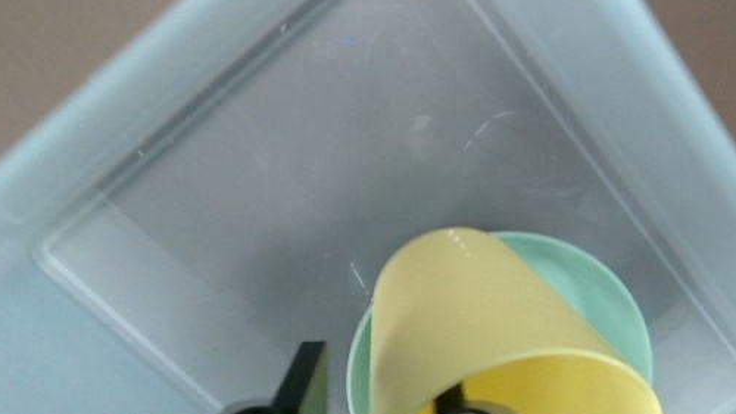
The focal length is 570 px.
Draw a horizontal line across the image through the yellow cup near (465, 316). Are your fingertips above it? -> no
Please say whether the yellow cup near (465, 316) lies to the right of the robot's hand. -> yes
